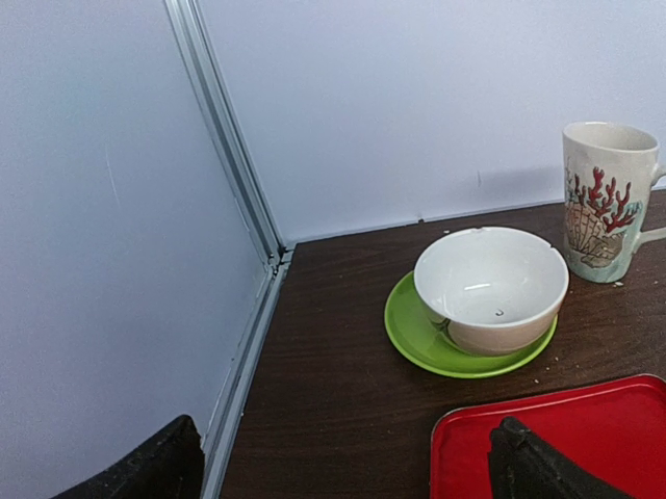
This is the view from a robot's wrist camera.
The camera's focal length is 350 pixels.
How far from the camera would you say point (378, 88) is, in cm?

approx. 39.8 cm

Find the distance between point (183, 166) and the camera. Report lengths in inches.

approx. 13.5 in

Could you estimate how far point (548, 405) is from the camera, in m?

approx. 0.204 m

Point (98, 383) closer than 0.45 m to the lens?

yep

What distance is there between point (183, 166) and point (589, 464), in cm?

approx. 44.1 cm

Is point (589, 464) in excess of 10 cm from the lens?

yep

